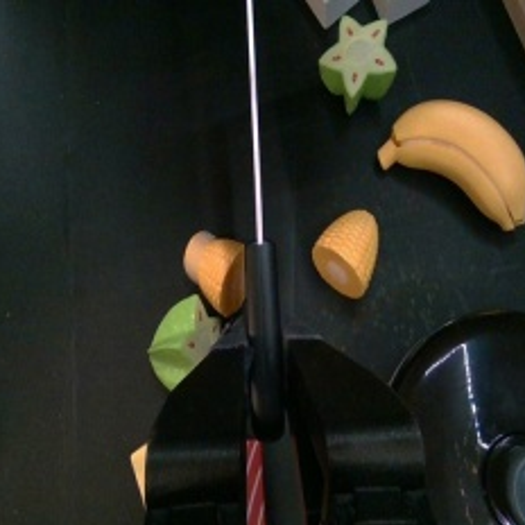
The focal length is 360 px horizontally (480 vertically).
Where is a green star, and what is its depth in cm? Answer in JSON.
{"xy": [358, 62], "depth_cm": 23.4}
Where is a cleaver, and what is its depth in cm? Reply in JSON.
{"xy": [265, 336], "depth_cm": 11.5}
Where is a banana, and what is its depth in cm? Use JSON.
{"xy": [465, 157], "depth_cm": 21.3}
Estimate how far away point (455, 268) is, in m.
0.228
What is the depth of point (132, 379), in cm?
25.6
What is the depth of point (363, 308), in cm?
23.5
